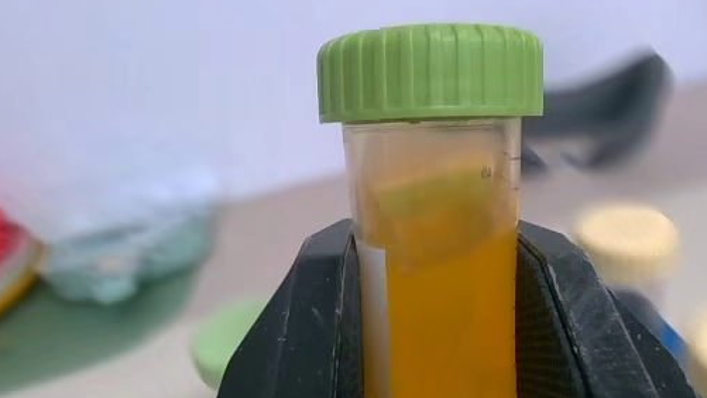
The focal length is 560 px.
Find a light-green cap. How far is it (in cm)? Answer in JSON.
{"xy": [405, 74], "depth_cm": 7.0}
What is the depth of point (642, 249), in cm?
19.6
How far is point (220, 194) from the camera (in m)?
0.591
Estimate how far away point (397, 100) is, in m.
0.071
